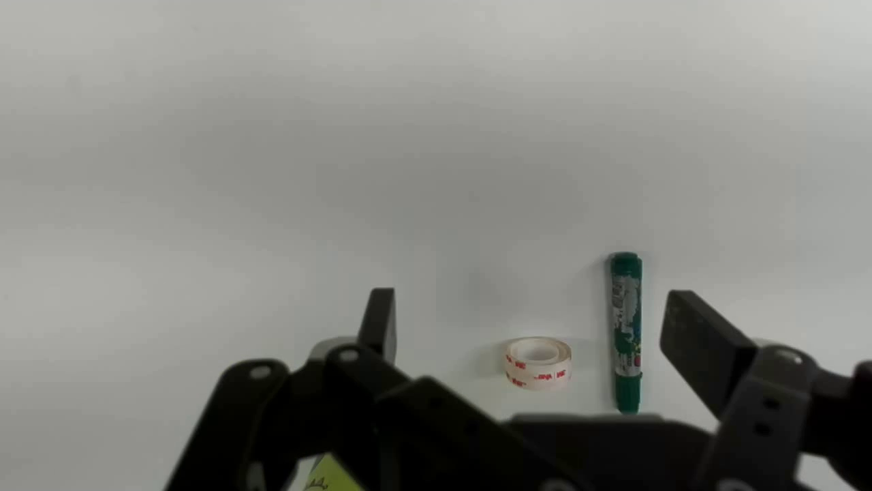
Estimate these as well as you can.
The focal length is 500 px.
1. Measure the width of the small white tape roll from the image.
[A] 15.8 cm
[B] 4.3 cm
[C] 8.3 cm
[B] 4.3 cm
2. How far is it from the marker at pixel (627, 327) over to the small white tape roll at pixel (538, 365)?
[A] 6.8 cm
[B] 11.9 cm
[A] 6.8 cm
